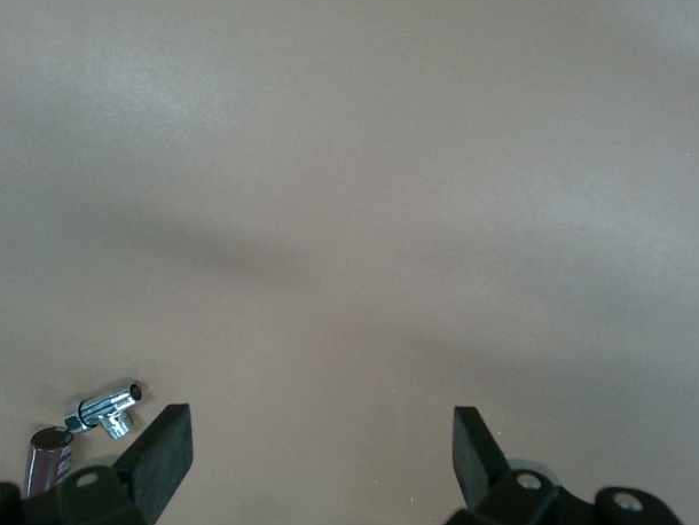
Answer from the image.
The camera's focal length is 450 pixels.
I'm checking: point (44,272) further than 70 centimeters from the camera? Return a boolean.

False

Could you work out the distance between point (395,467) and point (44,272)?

33.0 centimeters.

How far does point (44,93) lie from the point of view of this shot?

32.6 centimeters.

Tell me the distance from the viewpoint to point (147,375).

36.7 centimeters.

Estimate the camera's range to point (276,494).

38.6 centimeters.

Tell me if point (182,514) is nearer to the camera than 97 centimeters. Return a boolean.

True

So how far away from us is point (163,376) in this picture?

36.7 centimeters.

